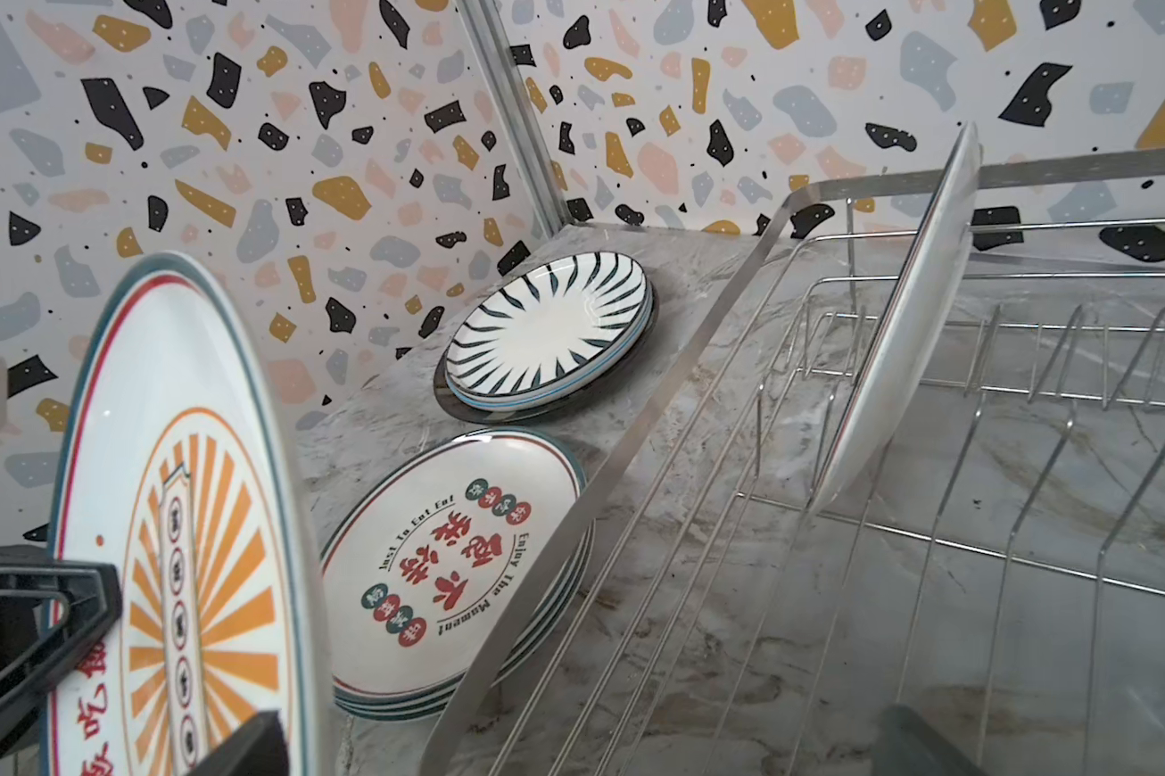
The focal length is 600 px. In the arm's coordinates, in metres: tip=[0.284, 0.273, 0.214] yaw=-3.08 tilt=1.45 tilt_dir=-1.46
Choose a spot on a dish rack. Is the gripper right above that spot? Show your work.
Dish rack: pixel (1134, 553)
Going straight down, the gripper lands: below the picture
Gap right in the picture ≈ 0.205 m
Gap up in the picture ≈ 0.140 m
Picture right, in the arm's axes = (cos(yaw), sin(yaw)) = (cos(-3.08), sin(-3.08)) = (-0.998, -0.062)
Picture up, in the arm's axes = (-sin(yaw), cos(yaw)) = (0.062, -0.998)
Move = gap right × picture right + gap up × picture up = 0.205 × (-0.998, -0.062) + 0.140 × (0.062, -0.998) = (-0.196, -0.152) m
Target = tip + move = (0.284, 0.273) + (-0.196, -0.152) = (0.088, 0.121) m
Distance to move = √((-0.196)² + (-0.152)²) = 0.248 m
Lined up (within 0.02 m)? 0.248 ≥ 0.02, so no
